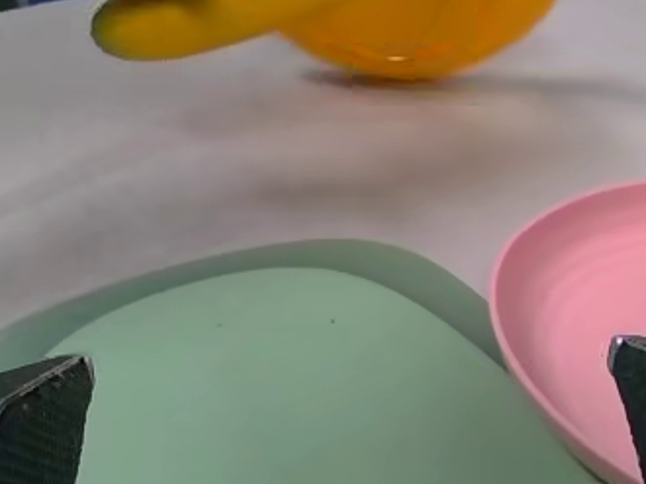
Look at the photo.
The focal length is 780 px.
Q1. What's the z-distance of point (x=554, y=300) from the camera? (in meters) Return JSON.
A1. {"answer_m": 0.294}

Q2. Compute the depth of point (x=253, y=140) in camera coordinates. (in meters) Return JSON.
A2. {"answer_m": 0.444}

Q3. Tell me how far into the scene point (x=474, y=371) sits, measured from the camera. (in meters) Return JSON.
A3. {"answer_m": 0.269}

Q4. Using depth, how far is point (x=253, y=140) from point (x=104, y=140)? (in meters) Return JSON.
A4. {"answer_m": 0.090}

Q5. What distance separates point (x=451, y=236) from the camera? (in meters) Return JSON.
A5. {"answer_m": 0.346}

